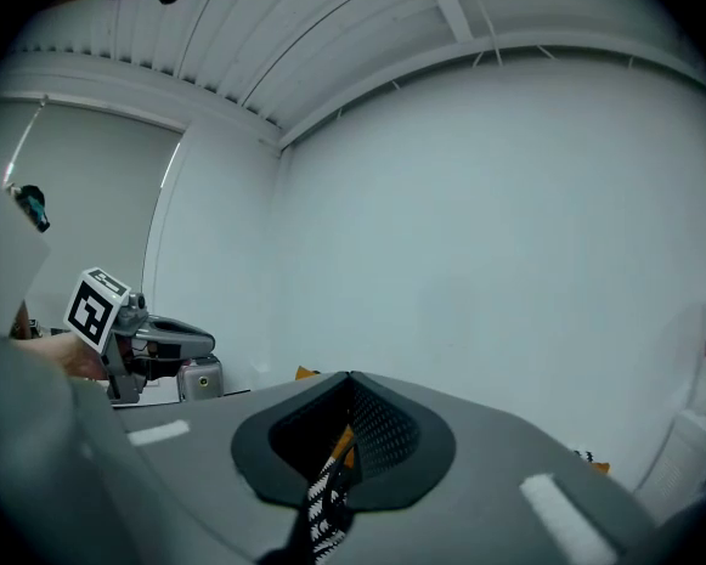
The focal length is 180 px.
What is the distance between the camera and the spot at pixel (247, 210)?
1.63 m.

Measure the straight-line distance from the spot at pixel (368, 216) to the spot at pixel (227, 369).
1.82 m.

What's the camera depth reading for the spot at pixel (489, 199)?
0.66 m.

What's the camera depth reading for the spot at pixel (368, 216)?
1.06 m.

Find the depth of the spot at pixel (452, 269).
0.75 m.

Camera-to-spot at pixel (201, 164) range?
1.25 m.

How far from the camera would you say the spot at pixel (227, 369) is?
1.45 m.

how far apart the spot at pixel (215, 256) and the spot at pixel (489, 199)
1.99 m.

